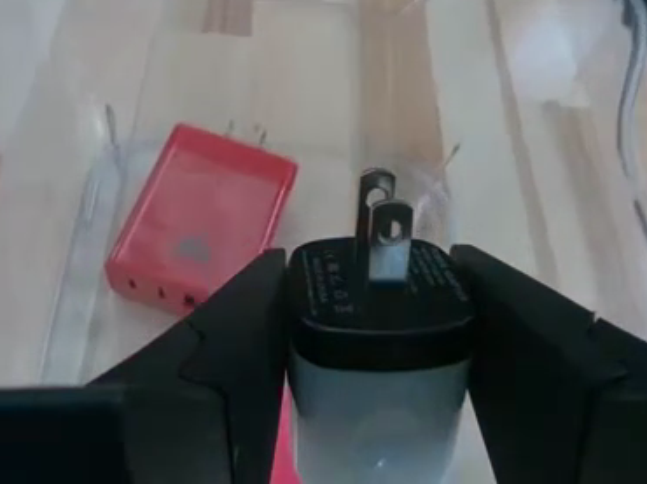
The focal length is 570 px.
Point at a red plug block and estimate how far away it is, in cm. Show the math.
Location: (201, 222)
Endpoints: (160, 307), (242, 144)
Apparent size = sqrt((242 - 160)^2 + (307 - 144)^2) = 182 px
Physical size: about 5.9 cm
Distance from the camera = focal length * physical size / apparent size = 570 * 5.9 / 182 = 18.5 cm
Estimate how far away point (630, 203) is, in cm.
26.7
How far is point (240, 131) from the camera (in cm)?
24.0
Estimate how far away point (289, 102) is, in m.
0.254
